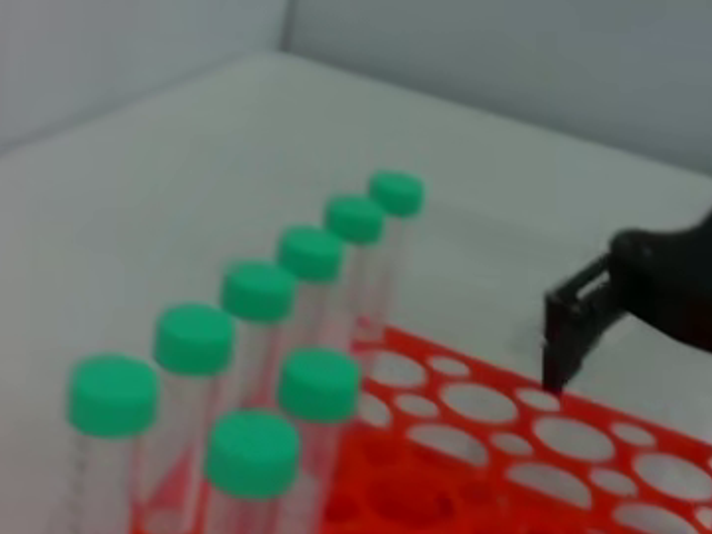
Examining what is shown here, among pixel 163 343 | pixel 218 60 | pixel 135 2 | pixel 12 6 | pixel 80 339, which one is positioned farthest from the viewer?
pixel 218 60

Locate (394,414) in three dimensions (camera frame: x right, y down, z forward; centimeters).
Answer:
(1.4, 5.2, 42.3)

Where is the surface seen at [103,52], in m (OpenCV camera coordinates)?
(-0.153, -0.131, 0.736)

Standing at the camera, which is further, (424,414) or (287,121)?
(287,121)

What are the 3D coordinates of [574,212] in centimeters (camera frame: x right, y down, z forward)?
(14.3, -3.6, 78.8)

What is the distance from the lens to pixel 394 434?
1.358ft

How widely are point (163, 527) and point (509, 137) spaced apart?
0.636m

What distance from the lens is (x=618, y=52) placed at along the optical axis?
913mm

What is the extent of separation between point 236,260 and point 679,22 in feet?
1.461

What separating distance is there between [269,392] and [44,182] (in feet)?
1.109

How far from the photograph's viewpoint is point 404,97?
0.936 meters

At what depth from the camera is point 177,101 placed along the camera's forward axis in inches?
31.81

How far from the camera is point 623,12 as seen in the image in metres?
0.901

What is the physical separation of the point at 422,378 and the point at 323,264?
4.53 inches

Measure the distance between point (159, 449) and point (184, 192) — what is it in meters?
0.379

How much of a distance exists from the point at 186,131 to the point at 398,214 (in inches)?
14.14

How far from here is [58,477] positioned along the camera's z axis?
0.427 meters

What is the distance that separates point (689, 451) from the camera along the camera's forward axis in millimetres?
446

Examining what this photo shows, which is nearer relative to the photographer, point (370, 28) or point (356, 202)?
point (356, 202)

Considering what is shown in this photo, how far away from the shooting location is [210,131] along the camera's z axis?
773 mm

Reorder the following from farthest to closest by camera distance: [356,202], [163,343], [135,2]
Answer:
1. [135,2]
2. [356,202]
3. [163,343]

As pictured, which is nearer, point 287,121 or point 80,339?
point 80,339

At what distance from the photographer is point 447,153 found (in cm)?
84.0
